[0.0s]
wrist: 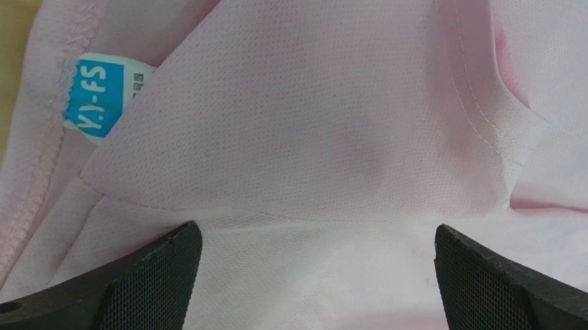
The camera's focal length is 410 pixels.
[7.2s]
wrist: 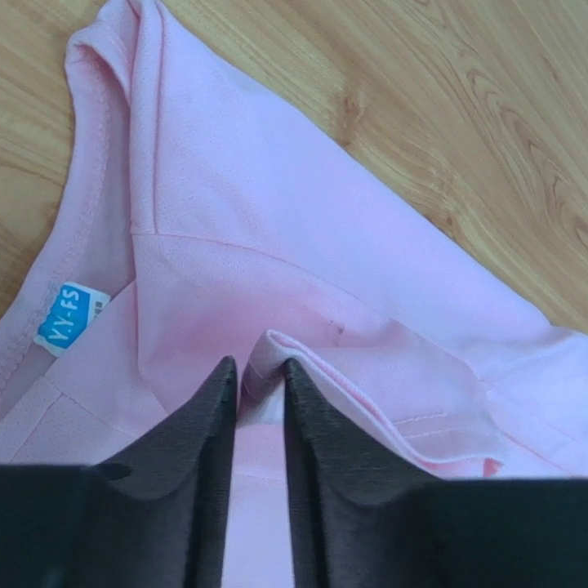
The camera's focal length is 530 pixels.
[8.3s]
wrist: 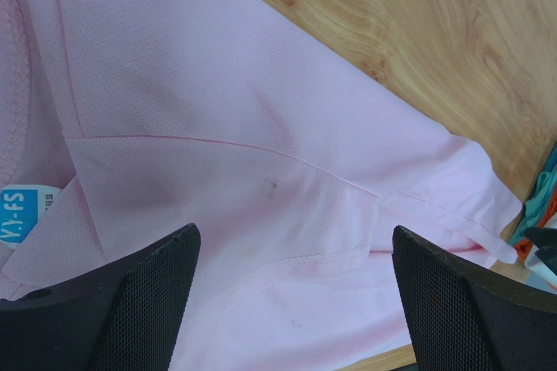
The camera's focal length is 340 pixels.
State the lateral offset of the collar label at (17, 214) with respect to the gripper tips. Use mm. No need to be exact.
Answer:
left: 109 mm
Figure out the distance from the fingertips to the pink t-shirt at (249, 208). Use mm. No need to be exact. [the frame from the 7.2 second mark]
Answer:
82 mm
